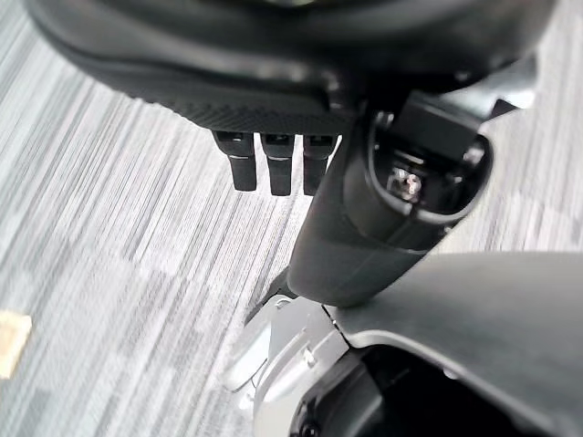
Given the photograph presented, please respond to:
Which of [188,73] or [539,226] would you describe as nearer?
[188,73]

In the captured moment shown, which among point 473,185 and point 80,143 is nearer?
point 473,185

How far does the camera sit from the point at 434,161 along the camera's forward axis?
6.3 centimetres

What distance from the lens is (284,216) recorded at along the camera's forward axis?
608 mm

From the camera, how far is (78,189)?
572 mm

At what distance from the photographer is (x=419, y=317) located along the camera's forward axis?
0.281ft

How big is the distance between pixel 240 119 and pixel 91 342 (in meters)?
0.65

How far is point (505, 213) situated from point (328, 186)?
0.78m

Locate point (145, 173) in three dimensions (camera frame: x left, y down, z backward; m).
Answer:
(0.298, -0.091, -0.587)

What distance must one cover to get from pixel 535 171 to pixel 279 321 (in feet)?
2.65

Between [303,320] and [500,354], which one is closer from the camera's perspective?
[500,354]

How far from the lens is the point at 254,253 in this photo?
0.59 meters

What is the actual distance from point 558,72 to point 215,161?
0.98 m

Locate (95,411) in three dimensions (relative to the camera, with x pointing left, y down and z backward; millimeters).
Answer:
(364, 360, -515)

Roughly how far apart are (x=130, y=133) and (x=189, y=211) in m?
0.20

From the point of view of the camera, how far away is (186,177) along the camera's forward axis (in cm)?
59.5

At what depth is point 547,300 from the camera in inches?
2.60

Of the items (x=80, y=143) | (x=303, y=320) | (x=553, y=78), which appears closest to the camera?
(x=303, y=320)

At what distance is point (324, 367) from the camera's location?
0.453 feet

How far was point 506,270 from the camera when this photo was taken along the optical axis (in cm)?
8.2

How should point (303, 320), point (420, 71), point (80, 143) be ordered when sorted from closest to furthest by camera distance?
point (420, 71)
point (303, 320)
point (80, 143)

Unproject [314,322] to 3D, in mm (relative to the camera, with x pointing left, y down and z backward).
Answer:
(-15, 66, -172)

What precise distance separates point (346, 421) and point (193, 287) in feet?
1.73
